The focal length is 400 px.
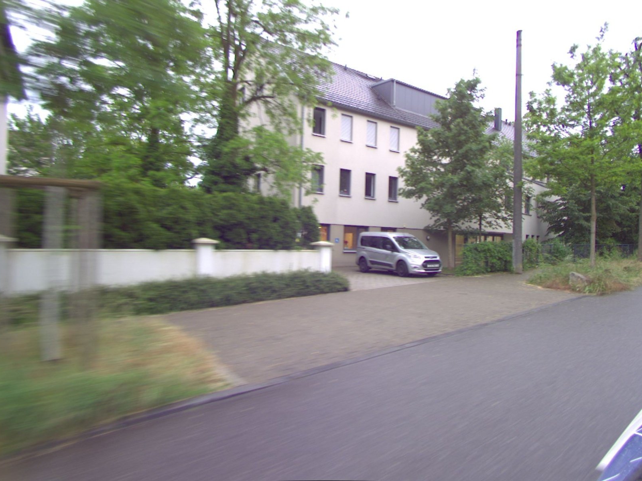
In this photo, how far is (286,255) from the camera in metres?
11.1

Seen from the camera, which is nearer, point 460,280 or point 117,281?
point 117,281

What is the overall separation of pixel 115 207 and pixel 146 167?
314 inches

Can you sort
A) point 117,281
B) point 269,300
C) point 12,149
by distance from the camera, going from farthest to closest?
point 12,149
point 269,300
point 117,281

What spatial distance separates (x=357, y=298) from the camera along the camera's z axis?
32.0 ft

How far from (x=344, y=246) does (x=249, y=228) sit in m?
11.1

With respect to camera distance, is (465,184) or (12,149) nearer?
(465,184)

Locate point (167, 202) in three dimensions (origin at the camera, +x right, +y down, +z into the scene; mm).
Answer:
(-3472, -839, 9082)

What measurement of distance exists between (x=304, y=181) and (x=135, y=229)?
28.1 ft

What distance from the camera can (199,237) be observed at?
31.0 ft

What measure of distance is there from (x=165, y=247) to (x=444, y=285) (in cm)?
830

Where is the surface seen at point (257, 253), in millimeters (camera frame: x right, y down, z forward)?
(-1674, 332, 10436)

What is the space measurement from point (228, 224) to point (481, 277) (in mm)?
10215

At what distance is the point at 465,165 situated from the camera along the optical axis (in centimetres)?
1726

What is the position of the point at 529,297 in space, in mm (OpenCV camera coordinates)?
(5681, 1491, 10804)

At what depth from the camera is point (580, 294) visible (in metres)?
11.7

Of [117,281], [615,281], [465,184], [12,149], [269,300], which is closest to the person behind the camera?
[117,281]

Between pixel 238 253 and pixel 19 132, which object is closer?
pixel 238 253

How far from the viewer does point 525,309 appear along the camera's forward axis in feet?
29.7

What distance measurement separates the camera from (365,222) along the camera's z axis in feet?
71.2

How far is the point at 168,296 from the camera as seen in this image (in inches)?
316

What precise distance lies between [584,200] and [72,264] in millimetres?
32227

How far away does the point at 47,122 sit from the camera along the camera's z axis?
4.81 metres
